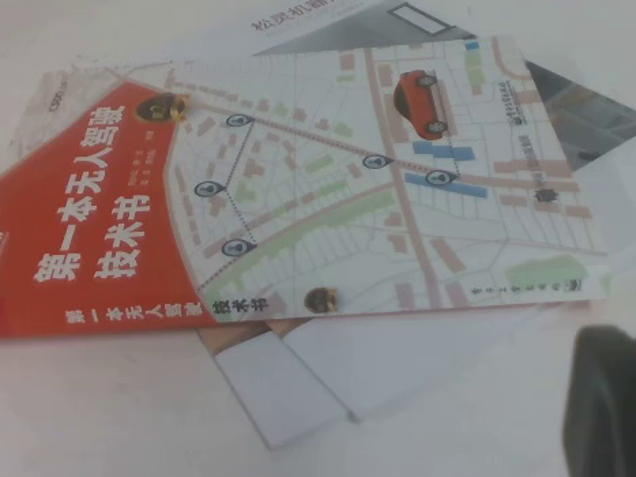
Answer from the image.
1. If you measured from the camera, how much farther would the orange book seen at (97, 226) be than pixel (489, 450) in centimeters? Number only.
6.0
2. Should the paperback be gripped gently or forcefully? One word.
Gently
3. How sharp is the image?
Somewhat soft and hazy
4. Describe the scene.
A paperback with a red section and a printed street map lies on a pale surface. Printed sheets or brochures sit partly beneath it. A dark, blurry object shows at the right edge of the view.
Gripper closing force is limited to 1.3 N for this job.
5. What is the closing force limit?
The closing force limit is 1.3 N.
